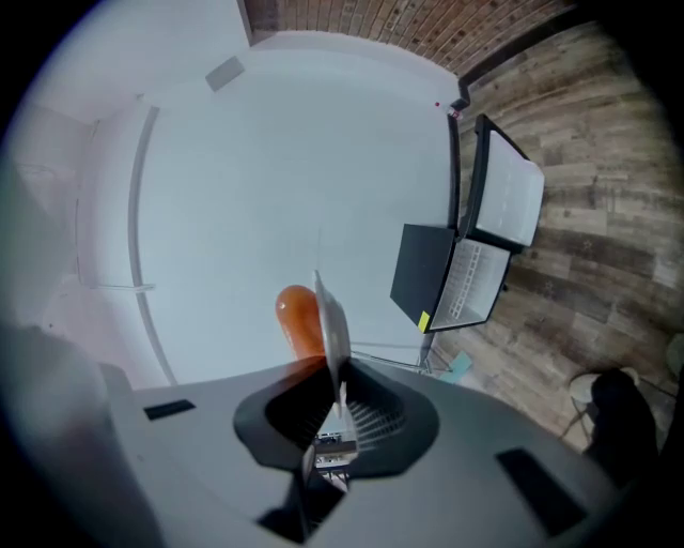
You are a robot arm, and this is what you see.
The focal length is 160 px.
### For this image, determine the depth of the spot at pixel column 454, row 311.
67.9 centimetres

### Depth ordering question: the spot at pixel column 392, row 275 in front of the spot at pixel column 280, row 216 relative to the camera? (Y/N)
N

### The spot at pixel column 456, row 176 closer than the spot at pixel column 203, row 184? (Y/N)
N

